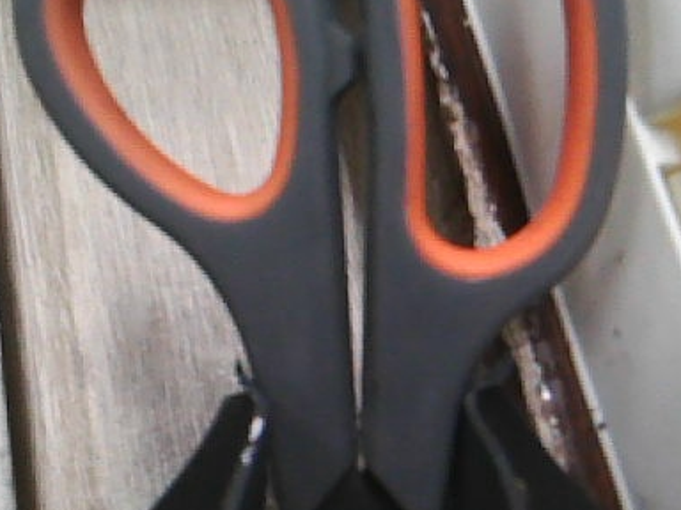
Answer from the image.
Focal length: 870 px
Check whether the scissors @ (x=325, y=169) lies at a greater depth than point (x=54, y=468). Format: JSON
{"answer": false}

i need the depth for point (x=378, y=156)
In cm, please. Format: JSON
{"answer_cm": 11.1}

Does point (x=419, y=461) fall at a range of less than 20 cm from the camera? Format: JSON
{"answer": true}

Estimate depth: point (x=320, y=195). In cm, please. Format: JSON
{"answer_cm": 11.2}

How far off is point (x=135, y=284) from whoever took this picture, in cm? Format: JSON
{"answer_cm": 19.9}

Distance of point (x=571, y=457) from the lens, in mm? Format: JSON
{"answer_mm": 126}

